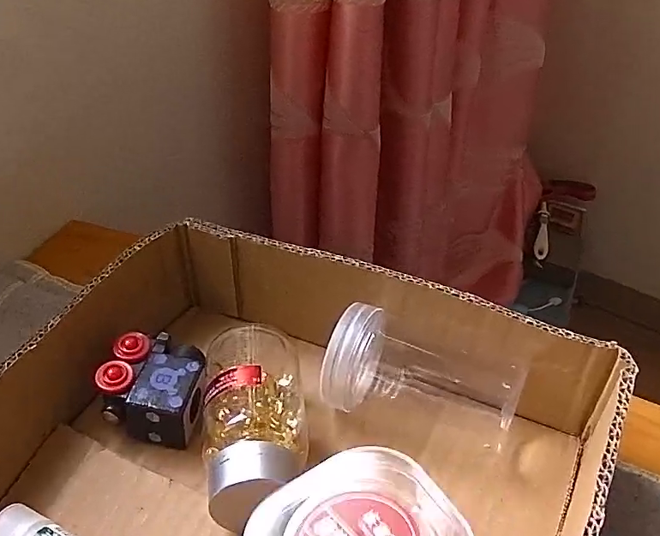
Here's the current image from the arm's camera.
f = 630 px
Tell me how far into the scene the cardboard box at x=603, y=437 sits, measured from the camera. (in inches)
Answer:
9.6
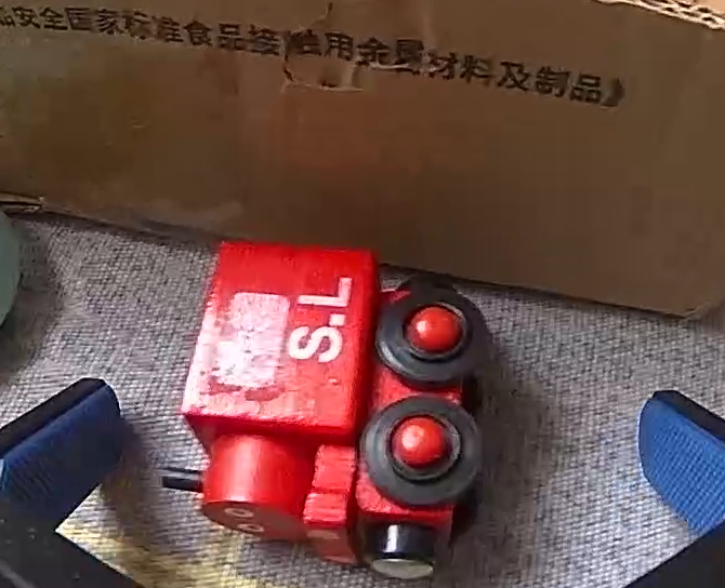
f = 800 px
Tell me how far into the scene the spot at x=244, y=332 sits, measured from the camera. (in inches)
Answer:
5.3
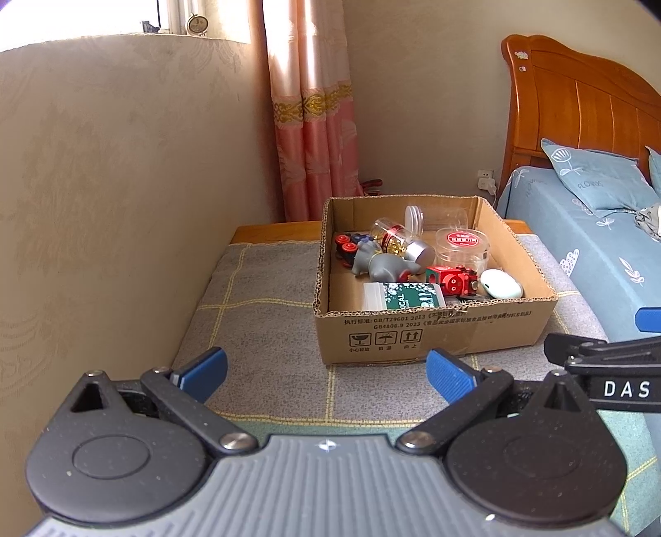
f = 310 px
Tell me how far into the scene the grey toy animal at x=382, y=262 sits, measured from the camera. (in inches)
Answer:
13.4
